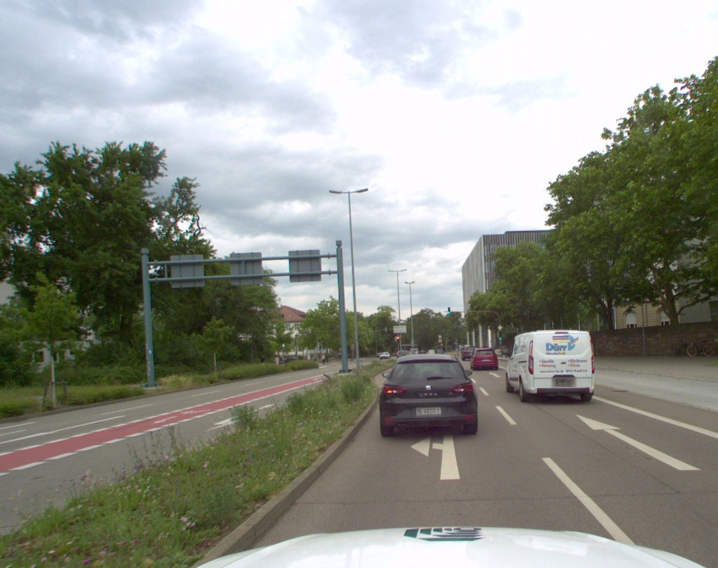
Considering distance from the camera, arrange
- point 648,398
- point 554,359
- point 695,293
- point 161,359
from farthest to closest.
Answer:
1. point 161,359
2. point 695,293
3. point 648,398
4. point 554,359

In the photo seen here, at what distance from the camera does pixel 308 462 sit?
233 inches

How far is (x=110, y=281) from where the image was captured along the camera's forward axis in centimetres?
3529

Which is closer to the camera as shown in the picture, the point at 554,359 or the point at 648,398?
the point at 554,359

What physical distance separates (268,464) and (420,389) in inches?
101

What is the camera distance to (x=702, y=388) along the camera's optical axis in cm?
1291

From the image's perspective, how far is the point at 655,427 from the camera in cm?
772

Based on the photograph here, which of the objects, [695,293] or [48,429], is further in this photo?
[695,293]

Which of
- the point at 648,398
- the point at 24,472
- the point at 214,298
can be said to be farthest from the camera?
the point at 214,298

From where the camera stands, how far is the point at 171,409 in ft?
58.9

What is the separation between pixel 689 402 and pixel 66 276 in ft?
134

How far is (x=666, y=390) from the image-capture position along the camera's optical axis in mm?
13552

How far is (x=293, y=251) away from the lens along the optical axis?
92.4ft

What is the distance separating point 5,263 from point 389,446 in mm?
37571

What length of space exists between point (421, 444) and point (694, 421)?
557cm

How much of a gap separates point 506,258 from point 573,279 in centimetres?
3426

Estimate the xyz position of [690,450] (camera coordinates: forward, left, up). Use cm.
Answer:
(577, -467, -228)

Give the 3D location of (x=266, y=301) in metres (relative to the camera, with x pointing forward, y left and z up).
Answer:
(57.56, 10.14, -2.22)

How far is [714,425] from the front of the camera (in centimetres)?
745

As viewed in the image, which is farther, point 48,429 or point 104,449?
point 48,429

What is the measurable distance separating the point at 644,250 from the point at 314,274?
1827cm

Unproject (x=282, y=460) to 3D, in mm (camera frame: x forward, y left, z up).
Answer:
(5431, 846, -2011)

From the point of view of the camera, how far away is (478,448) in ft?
22.2
